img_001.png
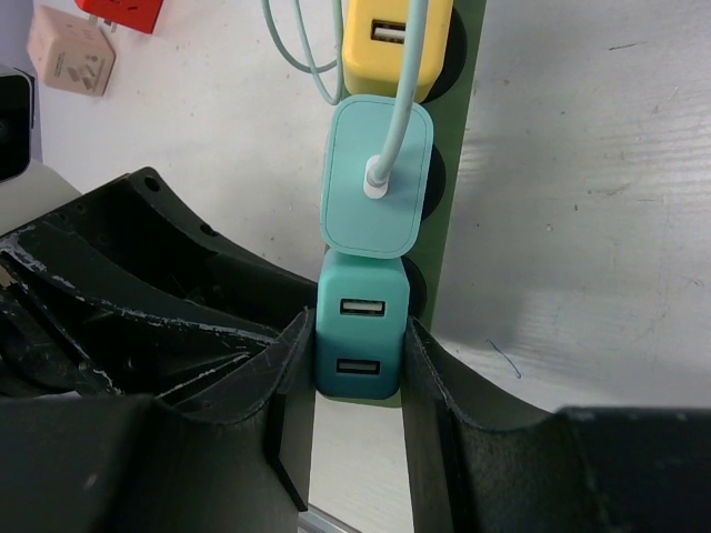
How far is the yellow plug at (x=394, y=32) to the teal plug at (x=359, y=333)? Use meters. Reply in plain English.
Roughly 0.081 m in a straight line.
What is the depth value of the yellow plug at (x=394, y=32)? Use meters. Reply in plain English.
That's 0.112 m.
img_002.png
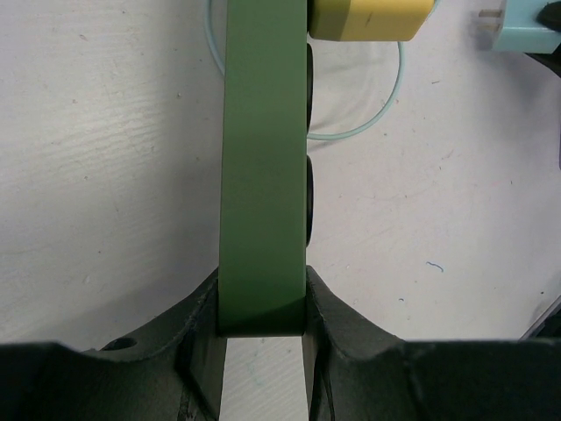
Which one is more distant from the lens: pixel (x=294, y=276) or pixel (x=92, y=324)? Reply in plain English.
Looks like pixel (x=92, y=324).
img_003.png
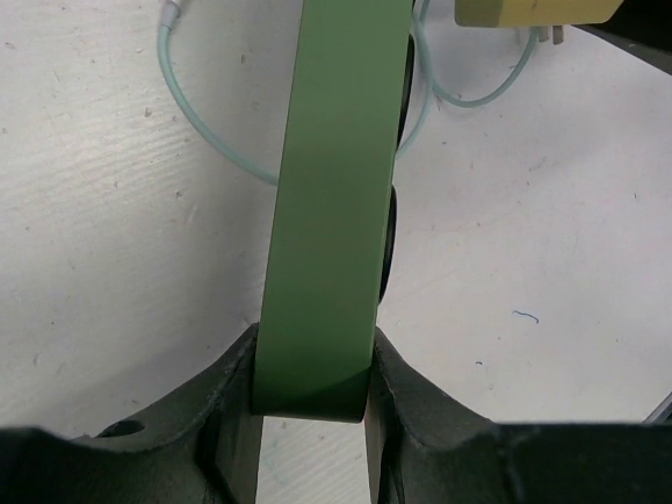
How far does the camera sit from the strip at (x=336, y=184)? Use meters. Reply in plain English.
Maybe 0.113 m.
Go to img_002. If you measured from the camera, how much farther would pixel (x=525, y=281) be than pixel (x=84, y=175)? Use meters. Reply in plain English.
Just about 0.210 m.
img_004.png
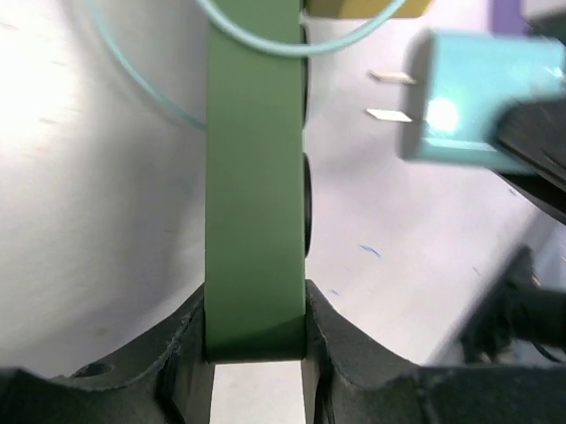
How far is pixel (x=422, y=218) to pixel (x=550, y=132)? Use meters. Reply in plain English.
Just about 0.209 m.
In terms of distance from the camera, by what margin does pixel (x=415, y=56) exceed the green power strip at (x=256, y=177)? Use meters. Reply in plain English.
Around 0.021 m, I think.
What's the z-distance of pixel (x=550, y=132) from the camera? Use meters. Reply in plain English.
I'd estimate 0.116 m.
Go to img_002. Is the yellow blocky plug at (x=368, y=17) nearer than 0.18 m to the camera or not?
yes
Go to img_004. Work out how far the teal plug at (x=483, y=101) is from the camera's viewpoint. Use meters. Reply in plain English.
0.120 m, roughly.
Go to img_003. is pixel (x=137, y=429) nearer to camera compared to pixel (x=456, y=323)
yes
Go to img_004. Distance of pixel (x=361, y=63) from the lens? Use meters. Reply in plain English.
Looks like 0.256 m.
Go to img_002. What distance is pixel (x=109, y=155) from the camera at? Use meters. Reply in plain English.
About 0.149 m.
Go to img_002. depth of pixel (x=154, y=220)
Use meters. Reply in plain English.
0.160 m.
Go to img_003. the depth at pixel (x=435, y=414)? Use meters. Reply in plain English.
Its depth is about 0.077 m.
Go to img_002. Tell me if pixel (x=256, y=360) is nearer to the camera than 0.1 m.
no
